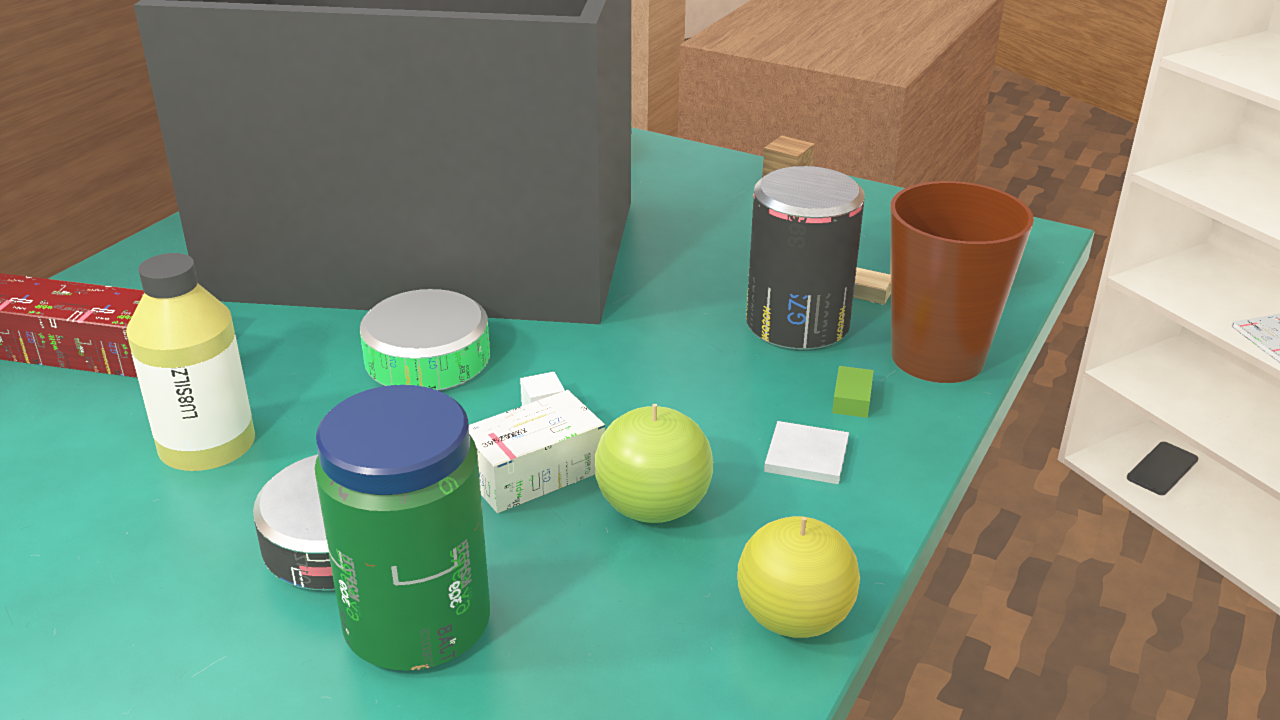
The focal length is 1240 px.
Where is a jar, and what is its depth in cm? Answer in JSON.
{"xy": [404, 525], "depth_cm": 56.2}
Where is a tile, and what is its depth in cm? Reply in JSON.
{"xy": [807, 452], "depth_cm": 76.0}
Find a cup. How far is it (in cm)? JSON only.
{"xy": [951, 275], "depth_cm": 78.0}
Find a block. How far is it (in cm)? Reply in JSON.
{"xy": [852, 391], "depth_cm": 80.4}
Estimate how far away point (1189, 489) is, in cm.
214.0
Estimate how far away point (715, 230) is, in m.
1.020
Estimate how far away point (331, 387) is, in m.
0.827
